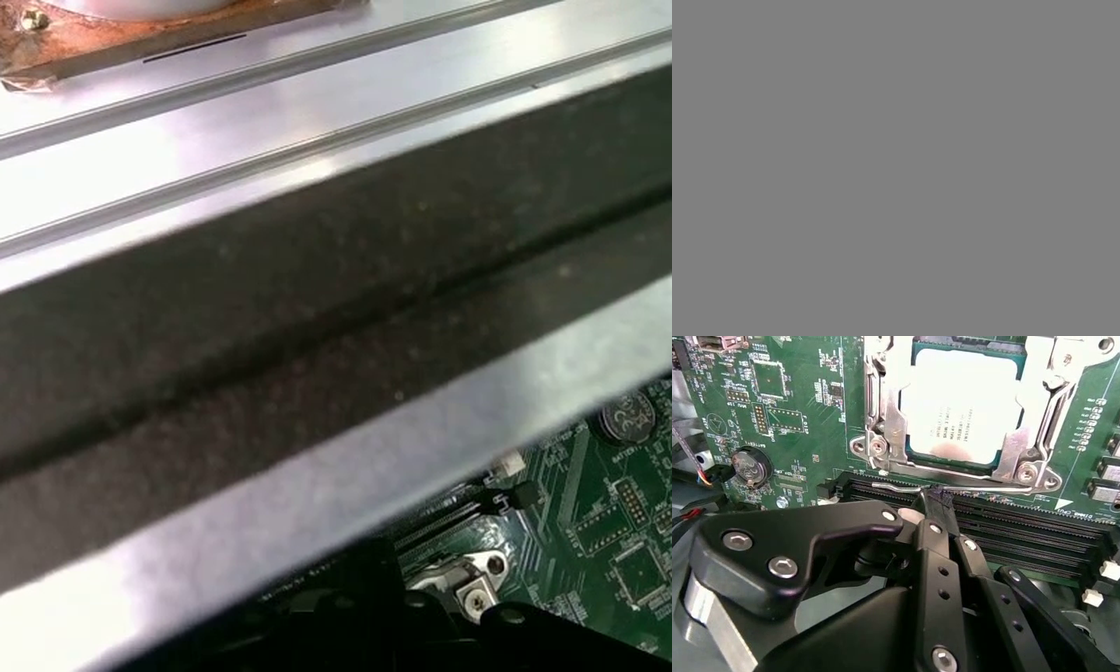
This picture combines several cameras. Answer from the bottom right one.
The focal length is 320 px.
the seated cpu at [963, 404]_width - 0.047 metres.
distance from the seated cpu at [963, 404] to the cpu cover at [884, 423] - 0.036 metres.
